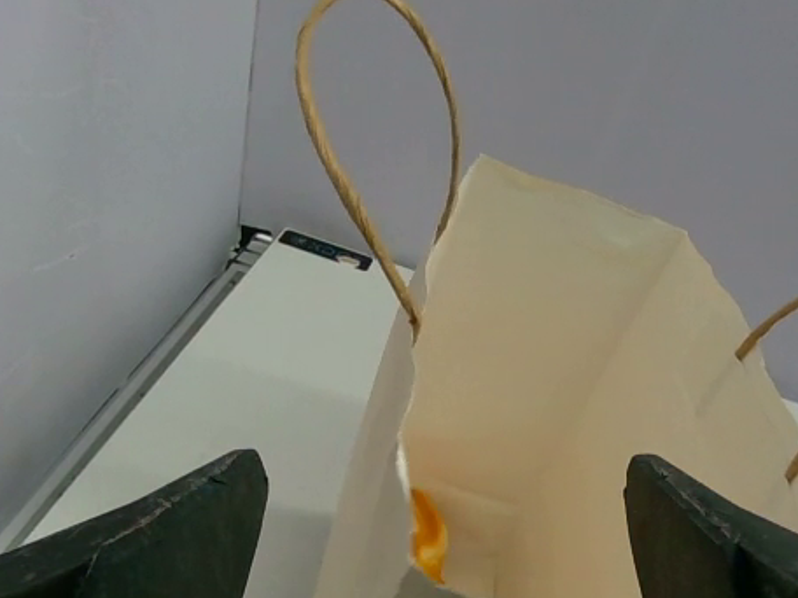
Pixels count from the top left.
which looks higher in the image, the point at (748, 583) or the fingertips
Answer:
The fingertips
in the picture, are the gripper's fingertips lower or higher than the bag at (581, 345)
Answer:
Lower
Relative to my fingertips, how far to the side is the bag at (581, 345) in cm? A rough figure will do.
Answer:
Right: 7 cm
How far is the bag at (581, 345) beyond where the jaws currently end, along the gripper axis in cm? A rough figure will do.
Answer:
21 cm
